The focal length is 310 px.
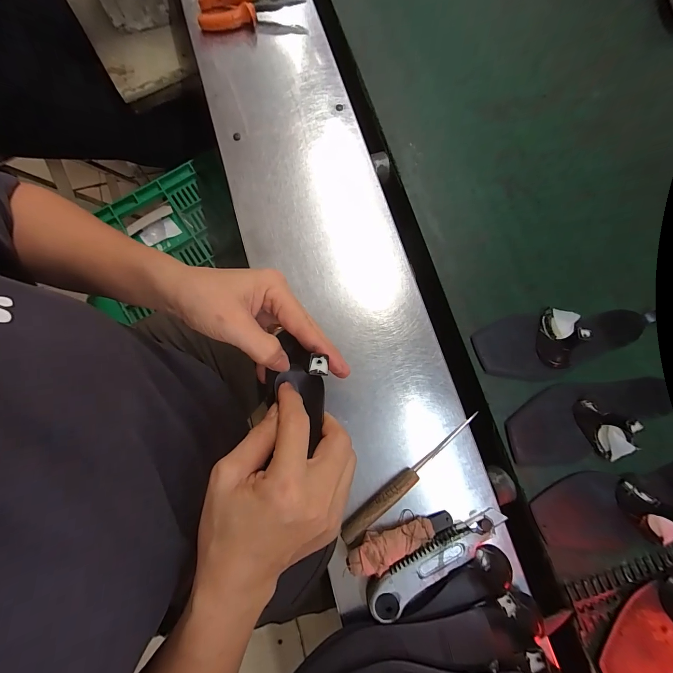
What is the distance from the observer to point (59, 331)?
188mm

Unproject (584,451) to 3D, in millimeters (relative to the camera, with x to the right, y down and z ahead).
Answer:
(299, 139, 371)

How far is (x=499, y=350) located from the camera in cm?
39.2

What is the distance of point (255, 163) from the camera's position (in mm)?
421

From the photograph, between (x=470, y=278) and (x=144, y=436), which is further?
(x=470, y=278)

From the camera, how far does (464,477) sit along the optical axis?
1.128 ft

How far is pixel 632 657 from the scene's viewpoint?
323 millimetres

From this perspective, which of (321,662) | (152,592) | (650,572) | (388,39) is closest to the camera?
(152,592)

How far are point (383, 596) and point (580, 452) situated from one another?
283 mm

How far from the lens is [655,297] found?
0.407m

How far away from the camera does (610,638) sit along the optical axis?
0.327 metres

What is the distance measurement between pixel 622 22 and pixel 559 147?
27.2 cm

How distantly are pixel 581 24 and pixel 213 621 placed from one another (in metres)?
0.896

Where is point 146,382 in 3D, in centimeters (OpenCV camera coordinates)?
(-14.3, 3.5, 23.1)

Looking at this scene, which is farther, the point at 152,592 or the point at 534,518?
the point at 534,518

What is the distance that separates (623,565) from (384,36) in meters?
0.938

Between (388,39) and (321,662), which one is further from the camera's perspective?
(388,39)

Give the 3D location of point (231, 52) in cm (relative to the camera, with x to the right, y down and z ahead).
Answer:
(-15.8, -42.6, 46.2)

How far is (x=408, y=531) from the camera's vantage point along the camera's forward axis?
1.043 feet

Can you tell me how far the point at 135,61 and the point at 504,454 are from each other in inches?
36.52

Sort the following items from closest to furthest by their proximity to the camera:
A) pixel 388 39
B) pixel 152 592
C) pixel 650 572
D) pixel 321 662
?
pixel 152 592
pixel 321 662
pixel 650 572
pixel 388 39

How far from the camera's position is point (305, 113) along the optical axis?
1.434 ft

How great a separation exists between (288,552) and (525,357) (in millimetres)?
354
